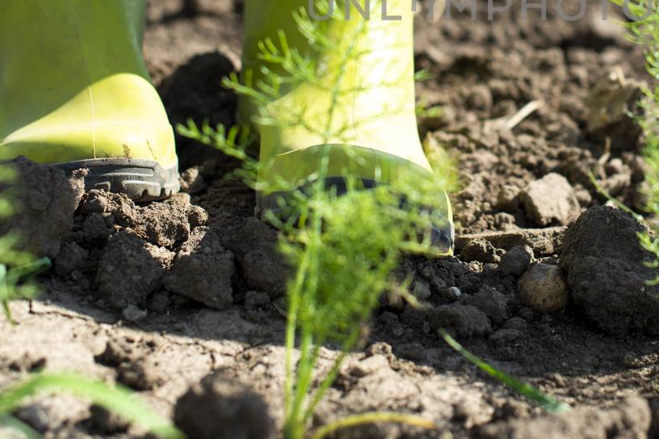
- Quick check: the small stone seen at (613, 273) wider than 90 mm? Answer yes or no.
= no
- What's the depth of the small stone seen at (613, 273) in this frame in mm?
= 939
